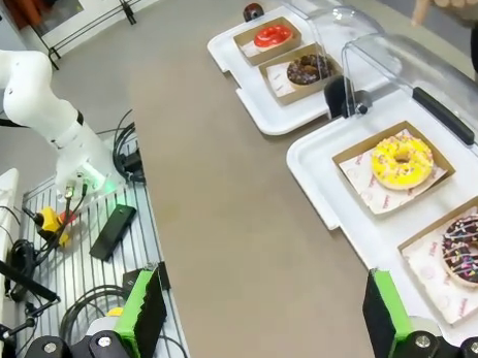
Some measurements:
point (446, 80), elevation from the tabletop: 6.2 in
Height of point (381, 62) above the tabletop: 6.7 in
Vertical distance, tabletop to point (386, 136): 0.7 in
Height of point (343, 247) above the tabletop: 0.0 in
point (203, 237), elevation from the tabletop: 0.0 in
